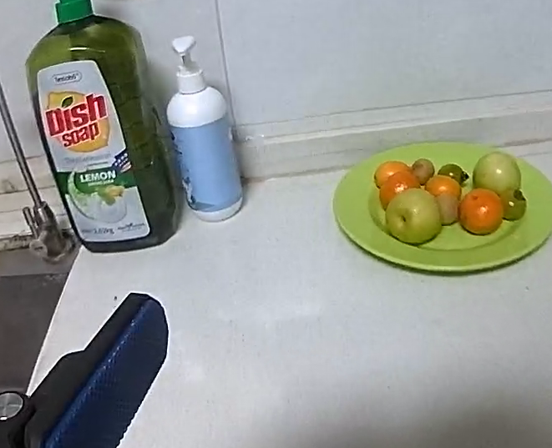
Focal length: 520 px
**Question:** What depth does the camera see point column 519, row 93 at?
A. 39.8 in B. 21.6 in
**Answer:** B

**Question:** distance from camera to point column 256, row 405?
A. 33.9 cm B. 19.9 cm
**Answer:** A

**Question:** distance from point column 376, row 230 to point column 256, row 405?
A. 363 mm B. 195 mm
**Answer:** B

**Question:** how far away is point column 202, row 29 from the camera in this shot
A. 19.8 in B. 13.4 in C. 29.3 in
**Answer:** A

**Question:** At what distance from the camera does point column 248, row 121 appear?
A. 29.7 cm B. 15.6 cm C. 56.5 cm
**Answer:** C

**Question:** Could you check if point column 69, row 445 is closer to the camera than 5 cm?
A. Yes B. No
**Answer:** B

